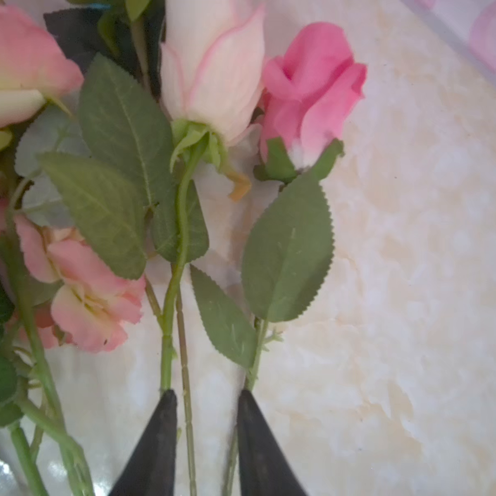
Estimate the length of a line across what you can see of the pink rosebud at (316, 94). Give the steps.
True size ≈ 4.8 cm
Edge pixels: (267, 93), (363, 96)
Size in the image = sqrt((363 - 267)^2 + (96 - 93)^2) = 96 px
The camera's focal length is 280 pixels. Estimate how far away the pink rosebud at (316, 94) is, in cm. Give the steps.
Distance = focal length * true size / size in the image = 280 * 4.8 / 96 = 14.0 cm
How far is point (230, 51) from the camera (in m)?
0.108
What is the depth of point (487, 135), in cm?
20.4
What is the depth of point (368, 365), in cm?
17.5
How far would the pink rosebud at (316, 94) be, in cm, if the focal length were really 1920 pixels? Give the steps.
Distance = focal length * true size / size in the image = 1920 * 4.8 / 96 = 96.0 cm
